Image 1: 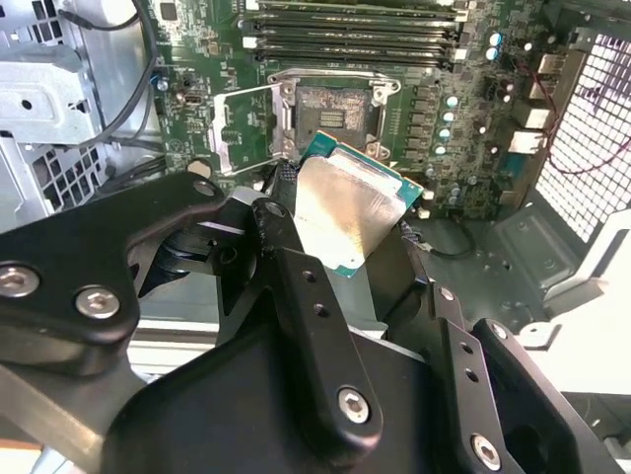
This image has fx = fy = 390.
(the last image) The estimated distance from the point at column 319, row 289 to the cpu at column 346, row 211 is 6.5 centimetres.
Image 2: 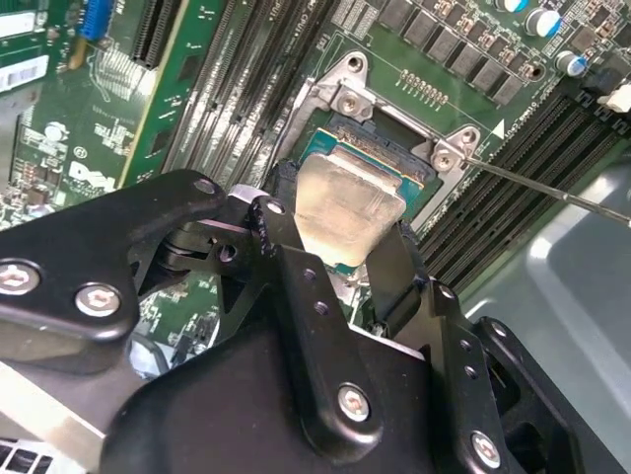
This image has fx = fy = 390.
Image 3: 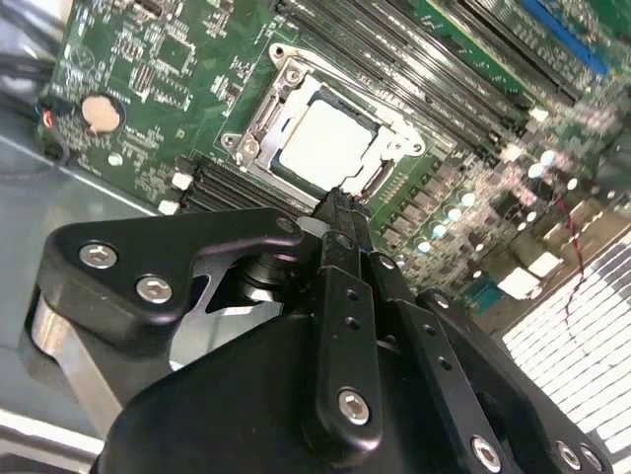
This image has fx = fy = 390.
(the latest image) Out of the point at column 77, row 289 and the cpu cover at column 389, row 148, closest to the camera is the point at column 77, row 289.
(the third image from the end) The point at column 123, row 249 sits 7.3 centimetres from the camera.
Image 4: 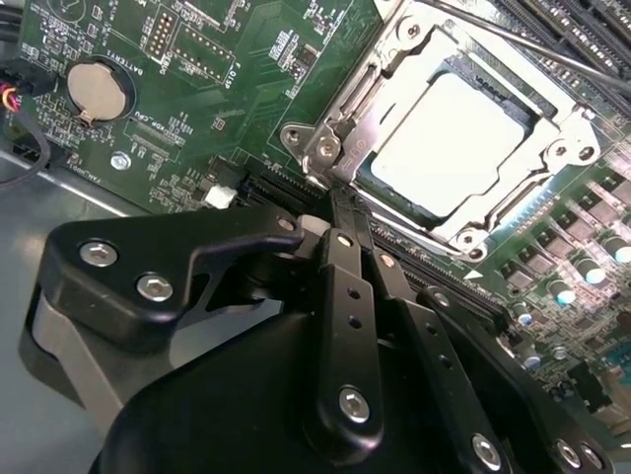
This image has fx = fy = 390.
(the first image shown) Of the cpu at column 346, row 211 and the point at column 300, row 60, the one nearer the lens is the cpu at column 346, row 211.
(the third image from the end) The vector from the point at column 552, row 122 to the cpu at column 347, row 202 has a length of 9.1 centimetres.
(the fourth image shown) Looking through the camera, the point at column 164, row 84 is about 13.8 centimetres away.
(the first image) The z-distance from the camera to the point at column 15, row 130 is 24.3 centimetres.
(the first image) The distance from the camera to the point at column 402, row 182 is 14.0 centimetres.
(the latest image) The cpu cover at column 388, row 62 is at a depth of 12.6 centimetres.
